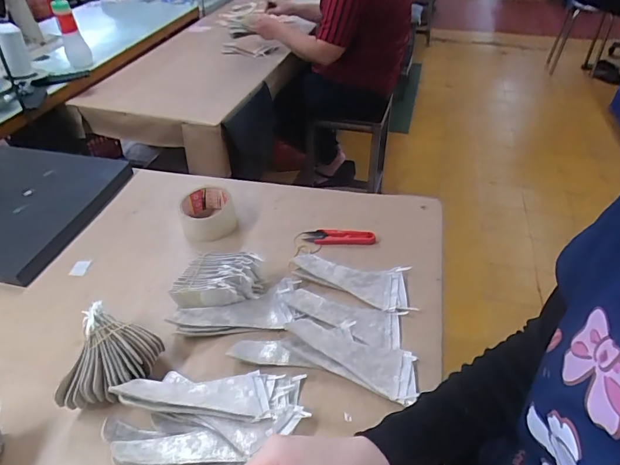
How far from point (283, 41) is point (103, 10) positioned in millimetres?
979

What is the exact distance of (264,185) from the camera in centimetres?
76.8

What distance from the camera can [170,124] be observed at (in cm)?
108.0

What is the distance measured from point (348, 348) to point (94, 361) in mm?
290

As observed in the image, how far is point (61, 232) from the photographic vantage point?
686 mm

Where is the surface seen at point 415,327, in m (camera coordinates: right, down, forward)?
(0.136, 0.122, 0.538)

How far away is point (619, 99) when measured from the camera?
2.027m

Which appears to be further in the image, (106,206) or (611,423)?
(106,206)

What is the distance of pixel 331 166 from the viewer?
1695mm

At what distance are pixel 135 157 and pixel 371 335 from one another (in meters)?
1.951

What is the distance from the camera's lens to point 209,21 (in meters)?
1.777

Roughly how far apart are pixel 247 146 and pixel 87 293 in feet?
2.404

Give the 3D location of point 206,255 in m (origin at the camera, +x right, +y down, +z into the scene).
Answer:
(-0.146, 0.033, 0.589)

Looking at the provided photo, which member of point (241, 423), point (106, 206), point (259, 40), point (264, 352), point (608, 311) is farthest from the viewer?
point (259, 40)

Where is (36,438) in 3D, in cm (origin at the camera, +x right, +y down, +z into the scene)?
(-29.6, 22.3, 45.2)

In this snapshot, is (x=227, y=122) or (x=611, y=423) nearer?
(x=611, y=423)

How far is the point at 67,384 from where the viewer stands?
0.444 meters

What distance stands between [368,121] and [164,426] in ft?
4.521

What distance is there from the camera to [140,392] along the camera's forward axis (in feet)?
1.453

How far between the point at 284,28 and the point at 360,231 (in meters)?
1.141

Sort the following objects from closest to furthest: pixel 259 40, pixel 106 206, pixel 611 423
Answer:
pixel 611 423, pixel 106 206, pixel 259 40

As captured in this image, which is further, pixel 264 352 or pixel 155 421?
pixel 264 352

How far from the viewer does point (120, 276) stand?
0.635 meters
